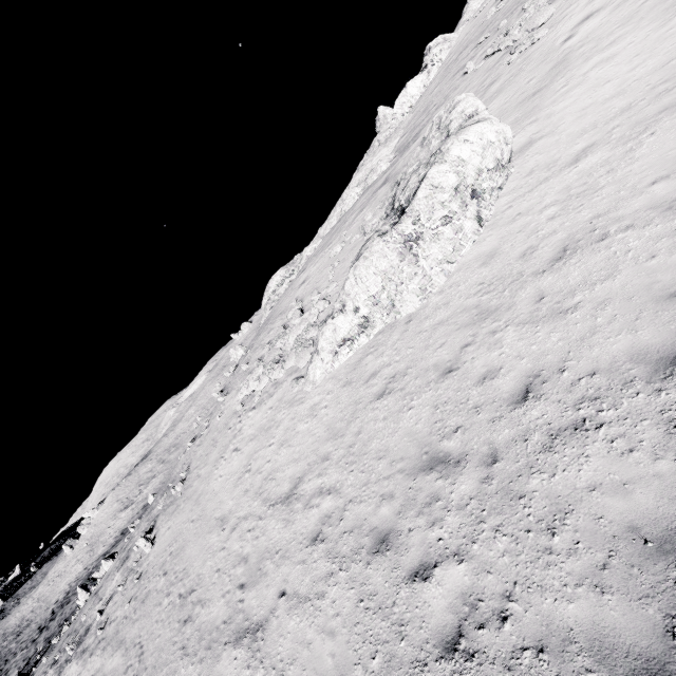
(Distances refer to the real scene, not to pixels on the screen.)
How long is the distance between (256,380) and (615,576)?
15.5m

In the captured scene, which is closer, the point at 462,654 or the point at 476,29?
the point at 462,654

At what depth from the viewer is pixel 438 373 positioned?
884 cm

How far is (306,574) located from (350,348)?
7217 millimetres

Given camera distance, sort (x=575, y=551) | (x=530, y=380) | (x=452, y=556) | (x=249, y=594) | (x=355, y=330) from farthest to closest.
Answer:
(x=355, y=330) > (x=249, y=594) > (x=530, y=380) > (x=452, y=556) > (x=575, y=551)

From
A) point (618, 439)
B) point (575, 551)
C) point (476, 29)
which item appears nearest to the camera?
point (575, 551)

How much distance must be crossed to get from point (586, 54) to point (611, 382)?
15309mm

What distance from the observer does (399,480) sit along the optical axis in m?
7.55

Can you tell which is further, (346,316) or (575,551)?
(346,316)

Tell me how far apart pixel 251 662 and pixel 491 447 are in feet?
22.6

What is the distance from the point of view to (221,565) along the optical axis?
34.8 feet

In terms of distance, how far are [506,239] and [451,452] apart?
6988mm

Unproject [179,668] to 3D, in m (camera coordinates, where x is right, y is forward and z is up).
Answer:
(-4.22, 8.97, -8.76)

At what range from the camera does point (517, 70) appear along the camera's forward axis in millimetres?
16766

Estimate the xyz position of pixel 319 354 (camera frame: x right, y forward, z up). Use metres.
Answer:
(-0.74, 13.51, -0.65)

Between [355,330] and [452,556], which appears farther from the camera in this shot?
[355,330]

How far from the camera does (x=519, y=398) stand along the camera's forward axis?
21.9 ft

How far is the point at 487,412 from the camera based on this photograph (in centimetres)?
700

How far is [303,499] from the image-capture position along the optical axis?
9641mm

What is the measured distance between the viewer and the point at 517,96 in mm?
15352

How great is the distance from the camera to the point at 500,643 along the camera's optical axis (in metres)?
4.43

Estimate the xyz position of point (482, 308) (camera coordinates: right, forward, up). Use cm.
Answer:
(394, 923, 79)

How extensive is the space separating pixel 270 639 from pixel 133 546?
16823mm
